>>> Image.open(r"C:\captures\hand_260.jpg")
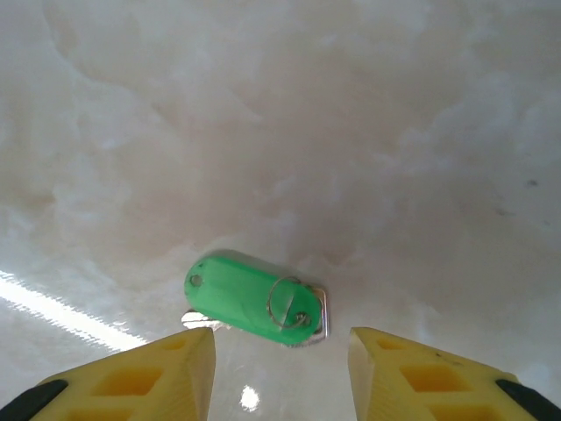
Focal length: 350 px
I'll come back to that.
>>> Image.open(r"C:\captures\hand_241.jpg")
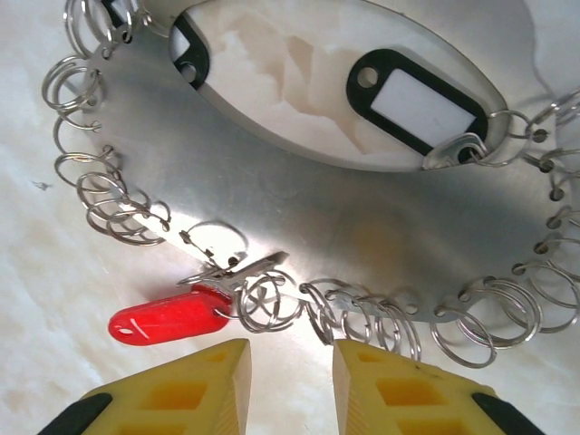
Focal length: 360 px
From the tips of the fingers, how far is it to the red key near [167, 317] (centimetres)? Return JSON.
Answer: {"answer_cm": 6.8}
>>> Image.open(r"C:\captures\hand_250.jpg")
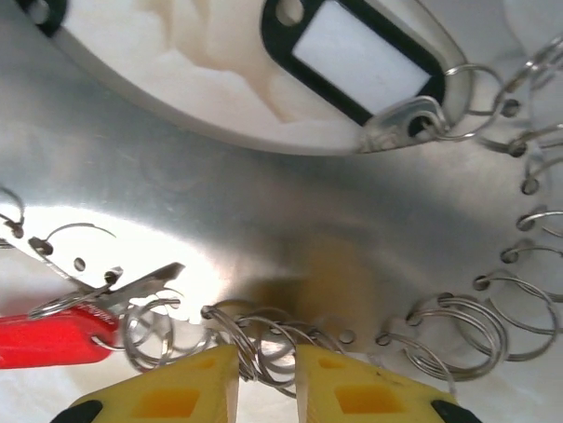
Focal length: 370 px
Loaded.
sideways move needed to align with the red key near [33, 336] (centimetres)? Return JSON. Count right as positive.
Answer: {"right_cm": -6.9}
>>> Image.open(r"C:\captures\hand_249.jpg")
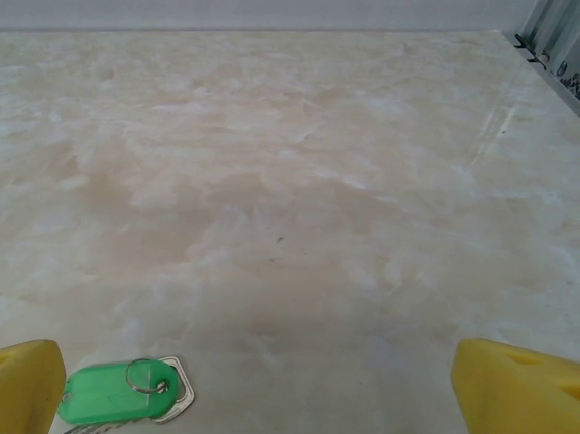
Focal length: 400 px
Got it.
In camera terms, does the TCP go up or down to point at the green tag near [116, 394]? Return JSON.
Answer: {"answer": "down"}
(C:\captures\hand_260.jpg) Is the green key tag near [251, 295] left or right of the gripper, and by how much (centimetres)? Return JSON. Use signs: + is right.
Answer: {"right_cm": -1.1}
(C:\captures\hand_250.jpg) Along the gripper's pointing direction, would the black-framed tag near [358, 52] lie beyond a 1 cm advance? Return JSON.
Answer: {"answer": true}
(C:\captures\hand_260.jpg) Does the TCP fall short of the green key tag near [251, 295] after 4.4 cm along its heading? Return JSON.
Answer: {"answer": false}
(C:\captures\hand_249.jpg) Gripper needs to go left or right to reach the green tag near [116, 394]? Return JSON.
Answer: {"answer": "left"}
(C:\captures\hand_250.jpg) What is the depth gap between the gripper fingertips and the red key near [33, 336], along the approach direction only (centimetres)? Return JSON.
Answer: {"answer_cm": 1.4}
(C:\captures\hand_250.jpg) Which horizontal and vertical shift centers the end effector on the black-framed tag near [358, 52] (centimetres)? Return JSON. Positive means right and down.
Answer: {"right_cm": 2.2, "down_cm": -7.1}
